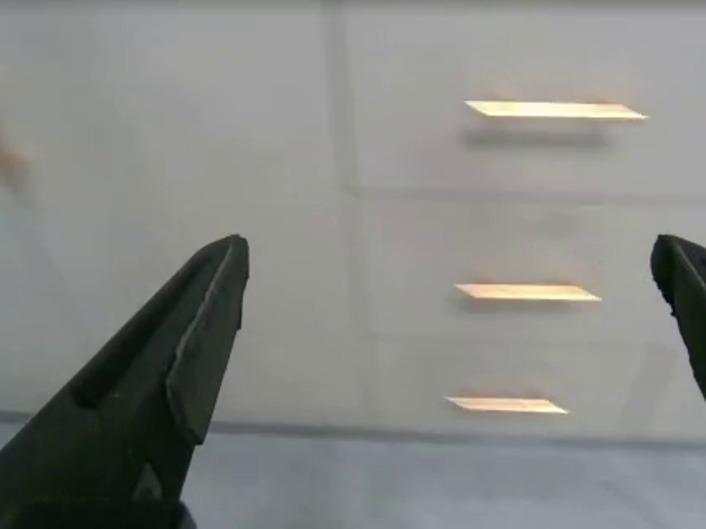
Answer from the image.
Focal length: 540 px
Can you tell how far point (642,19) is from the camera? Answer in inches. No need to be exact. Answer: Looks like 18 in.
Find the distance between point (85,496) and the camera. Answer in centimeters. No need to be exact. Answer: The depth is 8 cm.
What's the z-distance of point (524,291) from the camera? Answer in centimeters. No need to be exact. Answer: Maybe 69 cm.
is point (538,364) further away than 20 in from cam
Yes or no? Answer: yes
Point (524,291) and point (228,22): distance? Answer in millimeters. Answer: roughly 463 mm
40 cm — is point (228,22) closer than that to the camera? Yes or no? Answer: no
